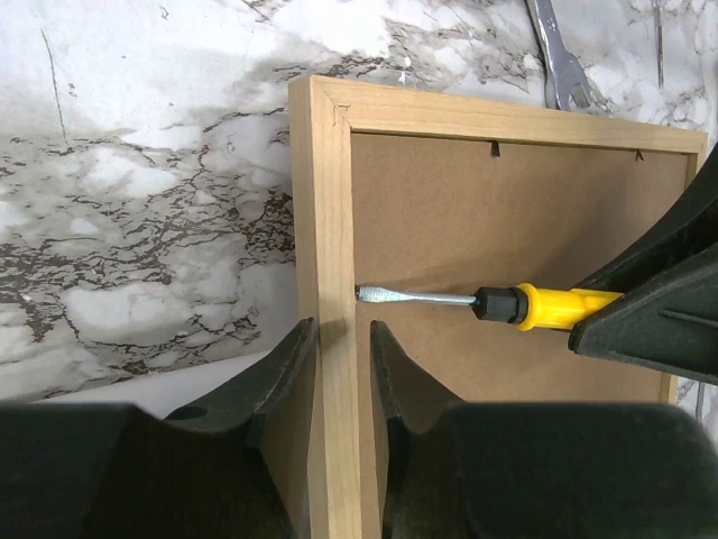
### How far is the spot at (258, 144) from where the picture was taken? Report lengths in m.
0.178 m

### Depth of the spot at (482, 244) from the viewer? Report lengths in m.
0.204 m

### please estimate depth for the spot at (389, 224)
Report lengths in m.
0.172 m

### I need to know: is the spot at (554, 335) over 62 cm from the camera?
nope

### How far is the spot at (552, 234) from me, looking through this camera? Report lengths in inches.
9.3 in

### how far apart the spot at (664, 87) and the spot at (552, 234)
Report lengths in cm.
28.1 cm

